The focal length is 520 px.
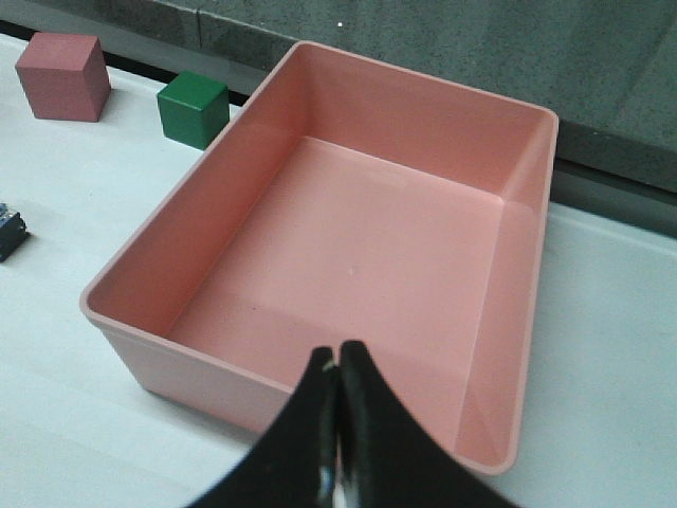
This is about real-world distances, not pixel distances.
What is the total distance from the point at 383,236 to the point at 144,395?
229 mm

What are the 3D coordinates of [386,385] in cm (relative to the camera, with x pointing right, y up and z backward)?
(0.9, -2.6, -9.3)

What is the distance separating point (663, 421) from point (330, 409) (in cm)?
39.3

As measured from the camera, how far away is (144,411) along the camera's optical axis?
0.344 meters

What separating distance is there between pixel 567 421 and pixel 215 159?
31.2cm

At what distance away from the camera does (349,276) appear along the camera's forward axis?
1.404 feet

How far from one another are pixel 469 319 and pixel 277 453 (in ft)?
1.186

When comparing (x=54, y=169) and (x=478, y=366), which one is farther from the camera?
(x=54, y=169)

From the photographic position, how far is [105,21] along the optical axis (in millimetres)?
535

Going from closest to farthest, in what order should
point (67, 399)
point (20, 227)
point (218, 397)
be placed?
point (218, 397)
point (67, 399)
point (20, 227)

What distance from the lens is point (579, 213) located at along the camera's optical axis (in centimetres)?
51.0

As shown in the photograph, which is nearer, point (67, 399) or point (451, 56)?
point (67, 399)

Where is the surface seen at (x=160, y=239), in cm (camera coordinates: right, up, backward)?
(-11.1, 0.1, -33.2)

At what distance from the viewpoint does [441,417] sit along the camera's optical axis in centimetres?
36.0

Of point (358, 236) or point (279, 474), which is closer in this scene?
point (279, 474)

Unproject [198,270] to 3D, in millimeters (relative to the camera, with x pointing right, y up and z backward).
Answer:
(-104, -22, -398)

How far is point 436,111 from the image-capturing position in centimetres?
47.0

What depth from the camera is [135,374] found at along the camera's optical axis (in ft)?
1.083

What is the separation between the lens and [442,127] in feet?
1.571

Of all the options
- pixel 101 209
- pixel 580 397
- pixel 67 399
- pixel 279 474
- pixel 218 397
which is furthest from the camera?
pixel 101 209

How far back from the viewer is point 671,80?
51.3 cm

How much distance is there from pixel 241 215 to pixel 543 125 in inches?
10.51

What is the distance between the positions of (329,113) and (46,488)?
14.74 inches
